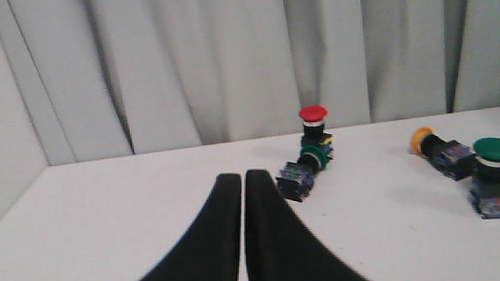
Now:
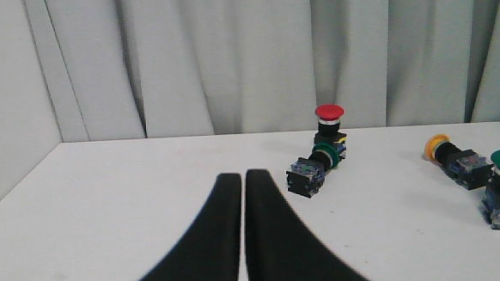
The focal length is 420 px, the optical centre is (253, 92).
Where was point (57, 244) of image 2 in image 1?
[49, 272]
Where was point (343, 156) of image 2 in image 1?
[330, 157]
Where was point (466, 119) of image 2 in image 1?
[447, 110]
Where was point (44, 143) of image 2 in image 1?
[28, 169]
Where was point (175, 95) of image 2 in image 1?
[159, 109]
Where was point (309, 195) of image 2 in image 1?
[300, 199]
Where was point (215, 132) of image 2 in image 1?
[202, 143]
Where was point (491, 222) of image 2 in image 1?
[481, 211]
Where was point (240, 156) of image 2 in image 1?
[229, 165]
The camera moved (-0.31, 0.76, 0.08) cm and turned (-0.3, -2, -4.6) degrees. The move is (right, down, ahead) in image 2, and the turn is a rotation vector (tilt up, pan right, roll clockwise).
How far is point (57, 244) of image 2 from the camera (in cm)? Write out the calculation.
Same point in image 1: (49, 272)
Lens distortion: small
With the camera's turn undone = (49, 272) rotated by (0.3, 2, 4.6) degrees = (54, 250)
Shift in y = 250 - 244 = 6 px, too small to triangulate
Depth by eye ≈ 47.7 cm
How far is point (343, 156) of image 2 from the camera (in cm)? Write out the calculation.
Same point in image 1: (330, 157)
Lens distortion: small
With the camera's turn undone = (330, 157) rotated by (0.3, 2, 4.6) degrees = (340, 162)
Shift in y = 162 - 156 = 6 px, too small to triangulate
Depth by eye ≈ 58.5 cm
